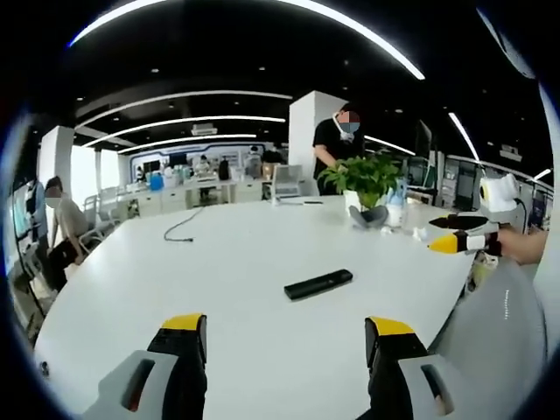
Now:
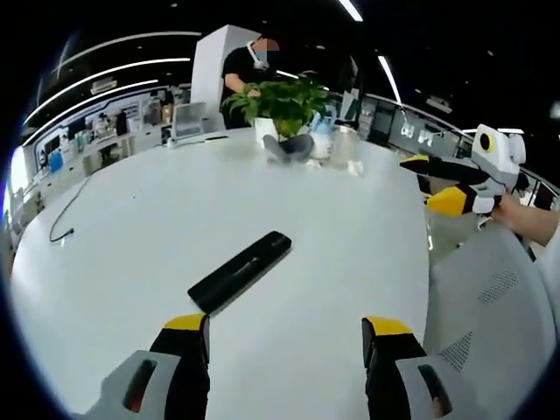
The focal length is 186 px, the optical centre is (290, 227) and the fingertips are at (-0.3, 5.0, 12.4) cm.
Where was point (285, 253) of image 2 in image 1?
[349, 282]
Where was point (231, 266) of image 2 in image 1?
[315, 280]
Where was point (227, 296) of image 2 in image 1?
[307, 294]
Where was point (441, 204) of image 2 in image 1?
[440, 246]
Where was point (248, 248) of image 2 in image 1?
[327, 275]
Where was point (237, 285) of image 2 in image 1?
[315, 290]
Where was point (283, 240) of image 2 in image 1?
[348, 275]
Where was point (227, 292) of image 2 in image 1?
[308, 292]
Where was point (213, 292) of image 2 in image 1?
[300, 291]
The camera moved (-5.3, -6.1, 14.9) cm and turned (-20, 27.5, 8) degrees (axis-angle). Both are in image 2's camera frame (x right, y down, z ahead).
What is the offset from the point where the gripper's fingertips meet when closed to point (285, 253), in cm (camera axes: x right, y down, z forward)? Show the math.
In image 1: (349, 282)
Lens distortion: too large to triangulate
Estimated depth ≈ 25.5 cm
Right of the camera = (x - centre x) · depth / focal length = (285 - 290) · 25.5 / 186 = -0.7 cm
Down from the camera = (y - centre y) · depth / focal length = (253 - 227) · 25.5 / 186 = 3.6 cm
From the fingertips = (right, down, depth) - fingertips = (-0.7, 3.6, 25.5) - (-0.3, 5.0, 12.4) = (-0.4, -1.4, 13.1) cm
If I closed now, would that point be between the fingertips? no
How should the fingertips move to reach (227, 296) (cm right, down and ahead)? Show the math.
In image 1: (307, 294)
Lens distortion: small
Corrected for the turn = (307, 294) rotated by (20, -27.5, -8) degrees = (220, 231)
Disparity in y = 231 - 296 = -65 px
Pixels from centre = 231 - 227 = 4 px
Depth = (focal length · move down - pixels from centre · move ahead) / disparity = (186 · (-6.1) - 4 · 14.9) / (-65) = (-1134.6 - 59.6) / (-65) = -1194.2 / (-65) = 18.4 cm
Right of the camera ≈ -6.8 cm
Down from the camera ≈ 7.5 cm
From the fingertips = (right, down, depth) - fingertips = (-6.8, 7.5, 18.4) - (-0.3, 5.0, 12.4) = (-6.5, 2.5, 6.0) cm
If I closed now, would that point be between the fingertips? no
